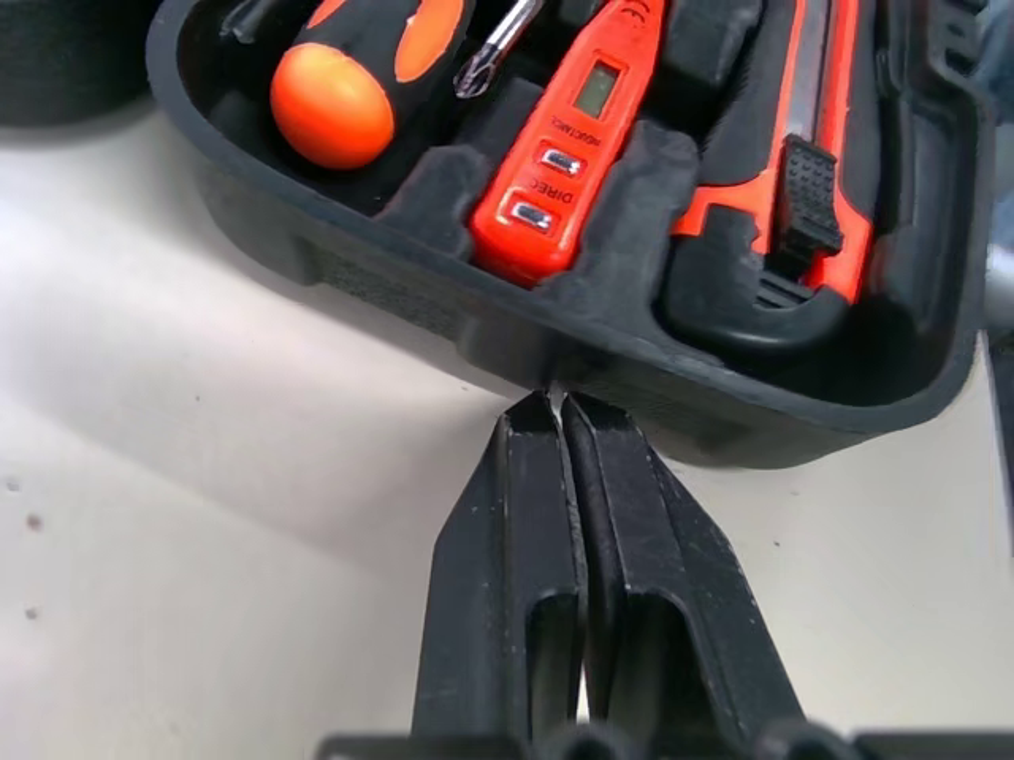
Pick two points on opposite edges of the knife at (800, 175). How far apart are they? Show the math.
Physical span ≈ 3.3 cm
Edges: (701, 155), (875, 191)
Apparent span = √((875 − 701)² + (191 − 155)²) = 178 px
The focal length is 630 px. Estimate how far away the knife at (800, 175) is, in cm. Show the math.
Distance = focal length × physical span ÷ apparent span = 630 × 3.3 ÷ 178 = 11.7 cm
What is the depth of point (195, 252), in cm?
10.7
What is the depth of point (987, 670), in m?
0.108
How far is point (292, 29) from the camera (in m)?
0.106
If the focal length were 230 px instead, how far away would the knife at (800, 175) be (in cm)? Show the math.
Distance = focal length × physical span ÷ apparent span = 230 × 3.3 ÷ 178 = 4.3 cm
